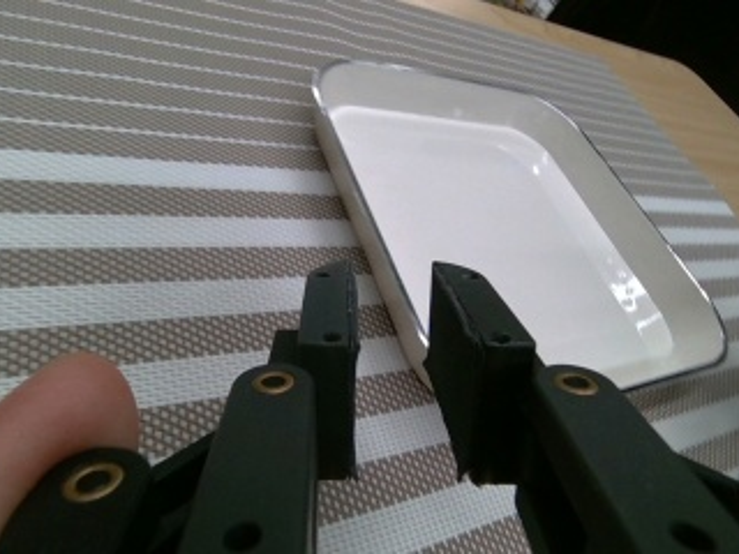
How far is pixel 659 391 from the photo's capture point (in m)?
0.196

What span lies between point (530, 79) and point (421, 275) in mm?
208

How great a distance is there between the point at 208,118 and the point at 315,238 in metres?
0.059

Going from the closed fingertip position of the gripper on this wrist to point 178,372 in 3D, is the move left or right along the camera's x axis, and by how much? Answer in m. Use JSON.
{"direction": "left", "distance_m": 0.051}

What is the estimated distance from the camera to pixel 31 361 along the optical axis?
10.7 centimetres

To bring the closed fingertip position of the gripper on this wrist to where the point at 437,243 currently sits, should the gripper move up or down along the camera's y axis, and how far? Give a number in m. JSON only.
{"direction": "up", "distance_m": 0.020}

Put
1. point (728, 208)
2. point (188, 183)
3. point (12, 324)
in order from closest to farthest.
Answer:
point (12, 324), point (188, 183), point (728, 208)

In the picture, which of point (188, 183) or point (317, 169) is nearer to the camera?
point (188, 183)

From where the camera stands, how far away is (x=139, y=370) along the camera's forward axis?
4.55 inches

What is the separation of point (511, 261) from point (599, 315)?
4.3 centimetres

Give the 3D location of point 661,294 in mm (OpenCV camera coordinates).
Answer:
(131, 8, 230)

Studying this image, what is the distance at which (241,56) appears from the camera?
204mm

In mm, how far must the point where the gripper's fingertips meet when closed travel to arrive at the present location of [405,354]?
43

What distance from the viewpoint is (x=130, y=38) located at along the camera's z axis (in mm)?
181

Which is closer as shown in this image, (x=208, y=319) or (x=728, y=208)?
(x=208, y=319)

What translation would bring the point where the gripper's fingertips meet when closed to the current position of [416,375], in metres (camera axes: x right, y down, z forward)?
(0.009, 0.022, 0.037)

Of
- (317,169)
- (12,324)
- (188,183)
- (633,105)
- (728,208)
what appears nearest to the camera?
(12,324)

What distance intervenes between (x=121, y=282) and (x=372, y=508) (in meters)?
0.085

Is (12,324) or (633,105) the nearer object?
(12,324)

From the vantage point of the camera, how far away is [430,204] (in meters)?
0.201

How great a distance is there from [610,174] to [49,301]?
24.4cm

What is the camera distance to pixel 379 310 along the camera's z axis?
158mm

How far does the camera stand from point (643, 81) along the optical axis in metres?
0.416

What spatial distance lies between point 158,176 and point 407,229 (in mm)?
87

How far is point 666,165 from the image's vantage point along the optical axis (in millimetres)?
333

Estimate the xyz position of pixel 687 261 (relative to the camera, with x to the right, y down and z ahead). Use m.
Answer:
(0.166, -0.008, 0.267)

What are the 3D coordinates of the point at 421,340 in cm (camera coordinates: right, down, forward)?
(1.4, 1.8, 14.1)
